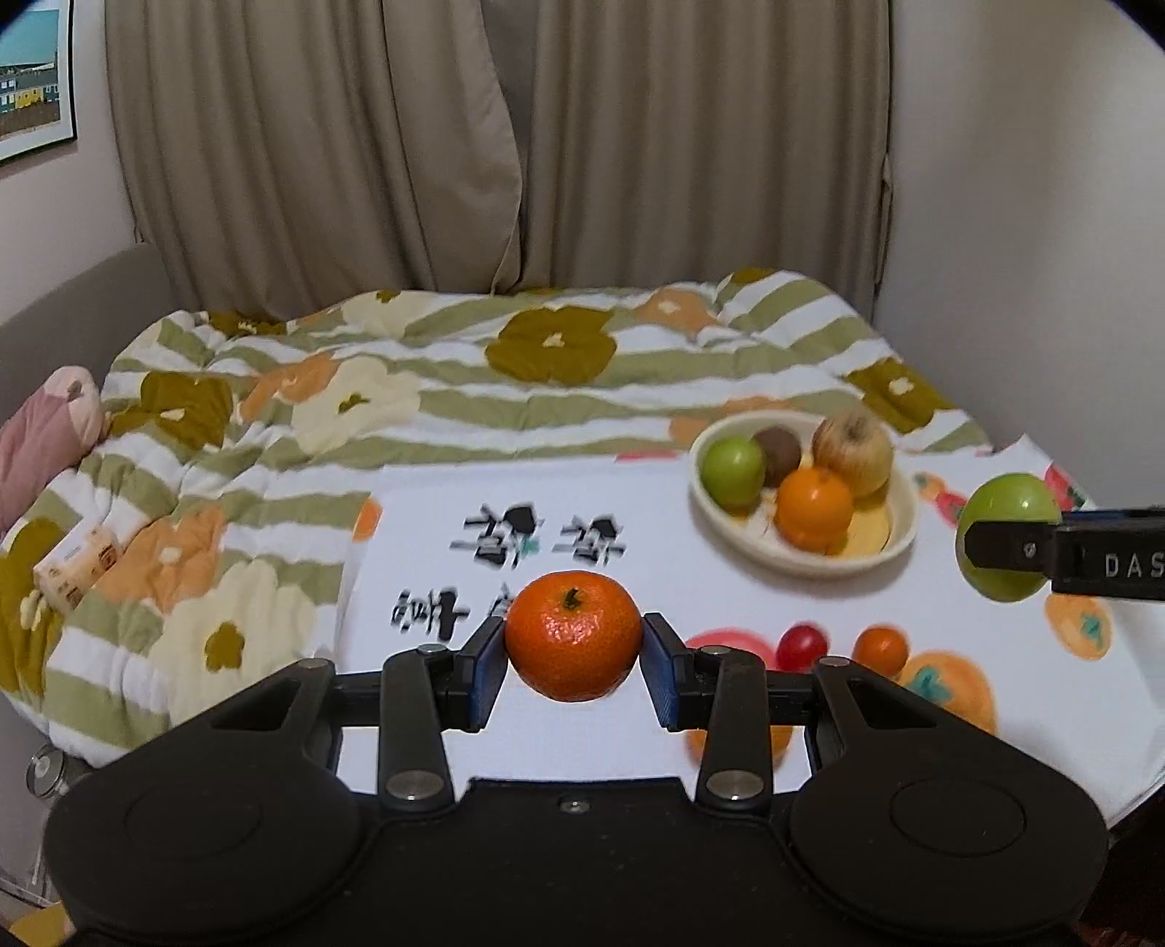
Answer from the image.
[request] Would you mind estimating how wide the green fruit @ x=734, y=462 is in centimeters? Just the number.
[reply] 5.0
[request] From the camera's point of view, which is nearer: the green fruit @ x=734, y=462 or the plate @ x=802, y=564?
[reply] plate
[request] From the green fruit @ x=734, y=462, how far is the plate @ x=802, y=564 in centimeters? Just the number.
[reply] 9.8
